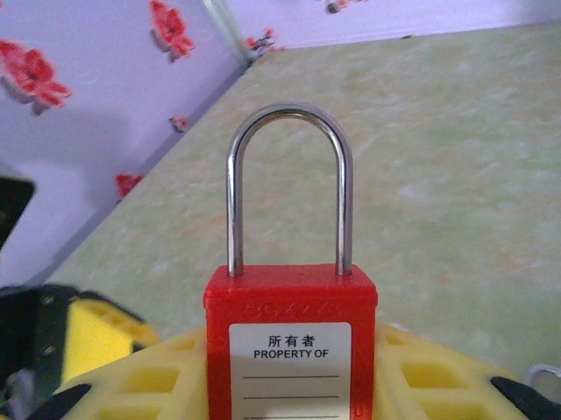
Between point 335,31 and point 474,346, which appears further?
point 335,31

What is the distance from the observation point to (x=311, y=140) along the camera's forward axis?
1.615 ft

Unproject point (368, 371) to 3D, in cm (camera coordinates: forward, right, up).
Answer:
(7.4, 1.9, -3.5)

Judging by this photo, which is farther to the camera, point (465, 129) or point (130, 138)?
point (130, 138)

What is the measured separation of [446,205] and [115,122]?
61.6 centimetres

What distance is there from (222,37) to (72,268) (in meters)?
0.586

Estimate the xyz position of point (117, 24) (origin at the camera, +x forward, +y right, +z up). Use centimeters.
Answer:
(62.6, -30.8, 34.5)

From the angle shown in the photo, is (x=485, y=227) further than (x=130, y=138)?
No

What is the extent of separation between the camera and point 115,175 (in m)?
0.691

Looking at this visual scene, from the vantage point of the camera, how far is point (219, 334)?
2.91 inches

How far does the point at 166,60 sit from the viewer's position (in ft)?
2.324

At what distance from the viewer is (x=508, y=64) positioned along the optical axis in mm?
419

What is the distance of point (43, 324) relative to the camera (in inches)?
6.85

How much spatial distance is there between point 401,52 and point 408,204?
0.309 m

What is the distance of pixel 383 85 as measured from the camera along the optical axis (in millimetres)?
503

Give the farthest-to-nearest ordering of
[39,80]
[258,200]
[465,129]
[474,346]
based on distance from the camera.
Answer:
[39,80], [258,200], [465,129], [474,346]

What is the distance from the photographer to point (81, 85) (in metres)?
0.610

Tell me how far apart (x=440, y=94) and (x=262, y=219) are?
0.921 feet

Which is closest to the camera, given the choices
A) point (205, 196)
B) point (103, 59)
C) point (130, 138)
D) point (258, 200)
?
point (258, 200)

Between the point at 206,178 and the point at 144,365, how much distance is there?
0.495 metres

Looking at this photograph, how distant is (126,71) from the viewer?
0.659 metres

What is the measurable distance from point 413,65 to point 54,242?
696mm

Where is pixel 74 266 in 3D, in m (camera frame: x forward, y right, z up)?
(0.554, -0.342, -0.092)
